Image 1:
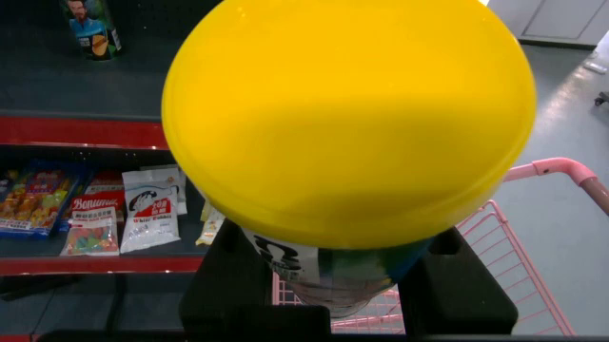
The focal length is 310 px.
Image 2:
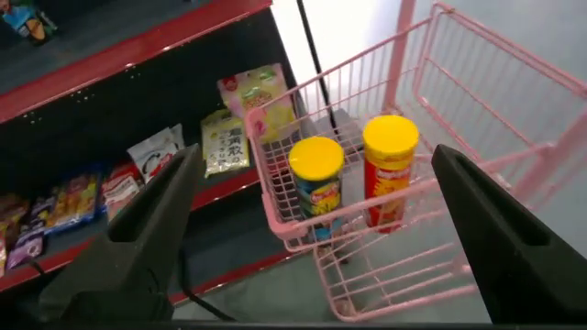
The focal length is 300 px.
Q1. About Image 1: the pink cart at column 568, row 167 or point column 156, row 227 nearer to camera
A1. the pink cart at column 568, row 167

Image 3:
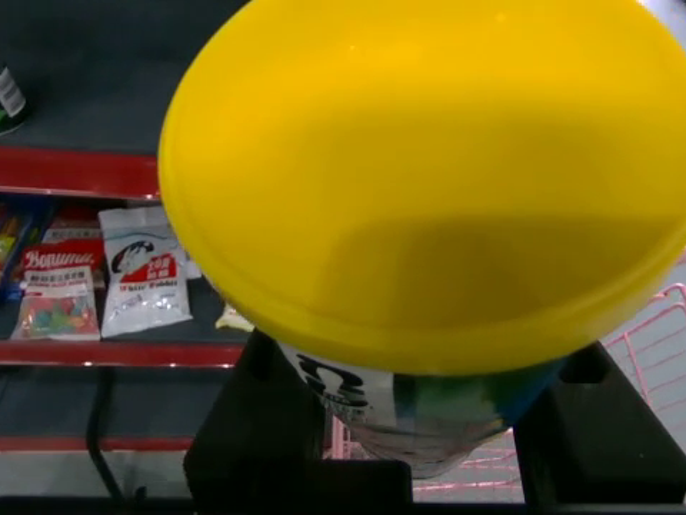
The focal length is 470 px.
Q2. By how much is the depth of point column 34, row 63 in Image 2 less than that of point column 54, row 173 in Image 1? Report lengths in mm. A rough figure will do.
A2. 203 mm

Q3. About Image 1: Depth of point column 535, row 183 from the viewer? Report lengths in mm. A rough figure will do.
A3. 1634 mm

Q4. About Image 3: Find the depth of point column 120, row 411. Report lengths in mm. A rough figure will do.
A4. 1041 mm

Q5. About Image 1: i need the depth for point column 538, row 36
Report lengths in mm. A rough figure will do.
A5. 3276 mm

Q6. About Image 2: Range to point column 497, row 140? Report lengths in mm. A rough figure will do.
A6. 1146 mm

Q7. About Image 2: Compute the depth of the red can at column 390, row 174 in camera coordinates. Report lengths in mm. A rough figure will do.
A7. 392 mm

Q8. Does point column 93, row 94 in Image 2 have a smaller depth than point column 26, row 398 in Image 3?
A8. yep

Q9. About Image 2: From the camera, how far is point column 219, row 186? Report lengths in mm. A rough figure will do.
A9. 809 mm

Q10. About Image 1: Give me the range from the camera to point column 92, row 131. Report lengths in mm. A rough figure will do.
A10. 428 mm

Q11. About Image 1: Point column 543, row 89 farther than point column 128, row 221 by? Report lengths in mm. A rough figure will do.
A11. 1733 mm

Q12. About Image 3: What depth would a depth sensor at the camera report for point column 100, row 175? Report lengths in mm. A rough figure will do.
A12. 409 mm

